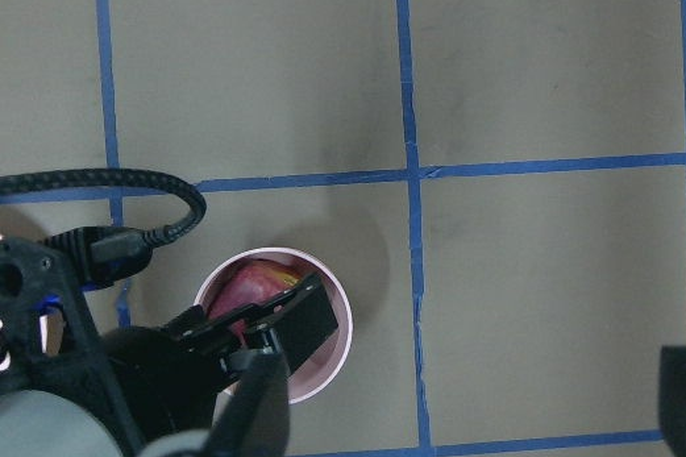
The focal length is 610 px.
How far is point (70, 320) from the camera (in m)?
0.248
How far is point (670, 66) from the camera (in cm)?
51.2
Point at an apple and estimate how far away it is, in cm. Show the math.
Pixel: (258, 279)
Edge pixels: (209, 304), (285, 266)
Size in the image = √((285 − 209)² + (304 − 266)²) = 85 px
Actual size ≈ 6.3 cm
Depth = focal length × actual size ÷ size in the image = 610 × 6.3 ÷ 85 = 45.2 cm
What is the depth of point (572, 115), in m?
0.511
